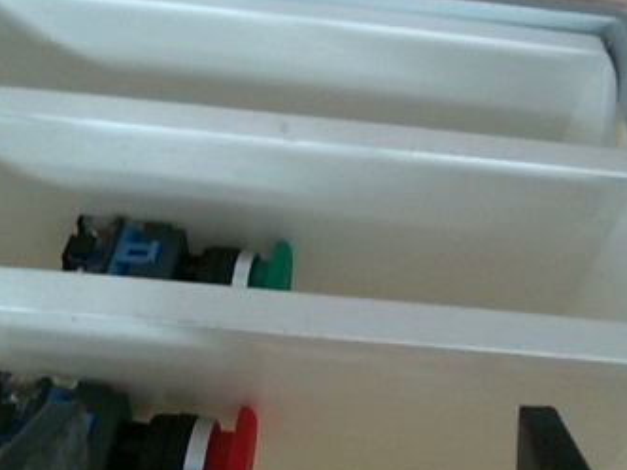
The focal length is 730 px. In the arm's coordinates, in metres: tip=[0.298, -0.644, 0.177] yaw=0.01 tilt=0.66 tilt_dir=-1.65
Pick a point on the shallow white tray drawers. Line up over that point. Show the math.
Shallow white tray drawers: pixel (271, 184)
Spot straight below the gripper: (316, 333)
Gap right in the picture ~ -0.022 m
Gap up in the picture ~ -0.013 m (measured in the arm's xy plane; from this camera angle, the point appears above the landing spot)
Picture right, in the arm's axes = (cos(yaw), sin(yaw)) = (cos(0.01), sin(0.01)) = (1.000, 0.010)
Picture up, in the arm's axes = (-sin(yaw), cos(yaw)) = (-0.010, 1.000)
Move = gap right * picture right + gap up * picture up = -0.022 * (1.000, 0.010) + (-0.013) * (-0.010, 1.000) = (-0.022, -0.013) m
New position = tip + move = (0.298, -0.644) + (-0.022, -0.013) = (0.276, -0.657) m
Length of the move = sqrt((-0.022)**2 + (-0.013)**2) = 0.026 m
Lined up before moving (within 0.02 m)? 0.026 >= 0.02, so no
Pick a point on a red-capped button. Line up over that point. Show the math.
Red-capped button: pixel (136, 461)
Spot straight below the gripper: (316, 333)
Gap right in the picture ~ -0.050 m
Gap up in the picture ~ -0.040 m
Picture right, in the arm's axes = (cos(yaw), sin(yaw)) = (cos(0.01), sin(0.01)) = (1.000, 0.010)
Picture up, in the arm's axes = (-sin(yaw), cos(yaw)) = (-0.010, 1.000)
Move = gap right * picture right + gap up * picture up = -0.050 * (1.000, 0.010) + (-0.040) * (-0.010, 1.000) = (-0.050, -0.041) m
New position = tip + move = (0.298, -0.644) + (-0.050, -0.041) = (0.248, -0.685) m
Length of the move = sqrt((-0.050)**2 + (-0.041)**2) = 0.065 m
Lined up before moving (within 0.02 m)? 0.065 >= 0.02, so no
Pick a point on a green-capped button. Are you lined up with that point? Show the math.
Green-capped button: pixel (186, 263)
Spot straight below the gripper: (316, 333)
Gap right in the picture ~ -0.053 m
Gap up in the picture ~ -0.042 m (measured in the arm's xy plane; from this camera angle, the point appears above the landing spot)
Picture right, in the arm's axes = (cos(yaw), sin(yaw)) = (cos(0.01), sin(0.01)) = (1.000, 0.010)
Picture up, in the arm's axes = (-sin(yaw), cos(yaw)) = (-0.010, 1.000)
Move = gap right * picture right + gap up * picture up = -0.053 * (1.000, 0.010) + (-0.042) * (-0.010, 1.000) = (-0.053, -0.043) m
New position = tip + move = (0.298, -0.644) + (-0.053, -0.043) = (0.245, -0.687) m
Length of the move = sqrt((-0.053)**2 + (-0.043)**2) = 0.068 m
Lined up (within 0.02 m)? 0.068 >= 0.02, so no
